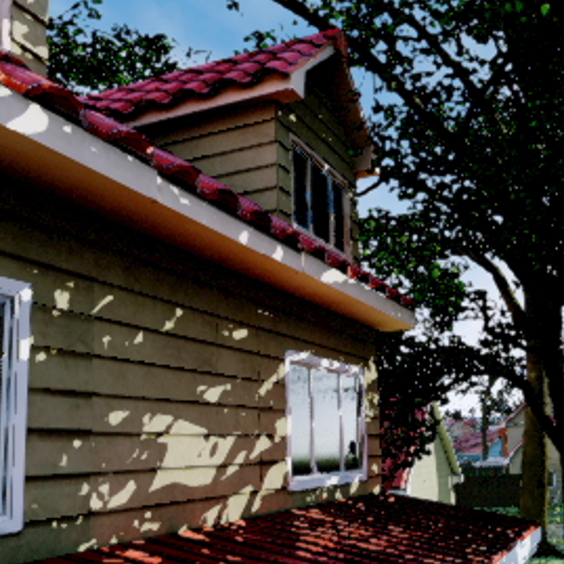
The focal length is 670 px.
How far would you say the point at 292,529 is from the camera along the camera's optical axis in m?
5.56

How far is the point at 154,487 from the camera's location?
16.0 feet

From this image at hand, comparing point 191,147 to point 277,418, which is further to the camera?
point 191,147

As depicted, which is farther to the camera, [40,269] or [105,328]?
[105,328]

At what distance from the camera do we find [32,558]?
156 inches

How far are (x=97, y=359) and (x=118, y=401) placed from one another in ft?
1.07

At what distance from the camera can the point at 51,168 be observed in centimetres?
418

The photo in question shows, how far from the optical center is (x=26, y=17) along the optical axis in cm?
462

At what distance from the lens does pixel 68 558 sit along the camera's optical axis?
4.06 m

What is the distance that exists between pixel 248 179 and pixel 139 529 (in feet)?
12.8

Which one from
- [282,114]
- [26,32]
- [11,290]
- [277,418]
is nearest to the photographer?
[11,290]

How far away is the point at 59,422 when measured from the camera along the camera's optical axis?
4283 mm

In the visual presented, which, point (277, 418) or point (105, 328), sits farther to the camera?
point (277, 418)

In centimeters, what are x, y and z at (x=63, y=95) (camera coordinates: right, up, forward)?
(-111, 97, 398)

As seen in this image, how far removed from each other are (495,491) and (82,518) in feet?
153

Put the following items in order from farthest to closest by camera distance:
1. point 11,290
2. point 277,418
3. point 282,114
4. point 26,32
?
point 282,114
point 277,418
point 26,32
point 11,290

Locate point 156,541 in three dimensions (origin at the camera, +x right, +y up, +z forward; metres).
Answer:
(-0.82, -1.78, 4.64)

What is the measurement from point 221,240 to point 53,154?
1.63 metres

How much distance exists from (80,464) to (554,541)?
2736 cm

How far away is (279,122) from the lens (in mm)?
7435

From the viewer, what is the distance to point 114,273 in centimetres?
490

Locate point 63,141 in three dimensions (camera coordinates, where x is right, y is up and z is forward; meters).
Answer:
(-1.13, 0.74, 4.01)

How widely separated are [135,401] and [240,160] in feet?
11.2
